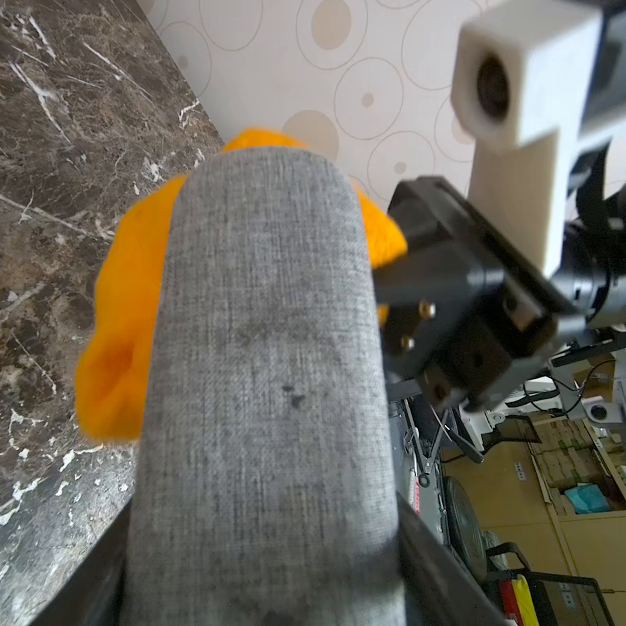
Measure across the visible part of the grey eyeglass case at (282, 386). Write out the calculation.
Physical size ≈ 5.6 cm
Edge pixels: (148, 386), (385, 386)
Size in pixels = 385 − 148 = 237 px
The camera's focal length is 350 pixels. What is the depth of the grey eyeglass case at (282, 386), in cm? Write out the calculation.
Depth = focal length × physical size / size in pixels = 350 × 5.6 / 237 = 8.3 cm
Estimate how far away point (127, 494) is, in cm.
24.6
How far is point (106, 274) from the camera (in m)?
0.120
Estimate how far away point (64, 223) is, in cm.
28.3
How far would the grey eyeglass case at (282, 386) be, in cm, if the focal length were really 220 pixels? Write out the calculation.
Depth = focal length × physical size / size in pixels = 220 × 5.6 / 237 = 5.2 cm
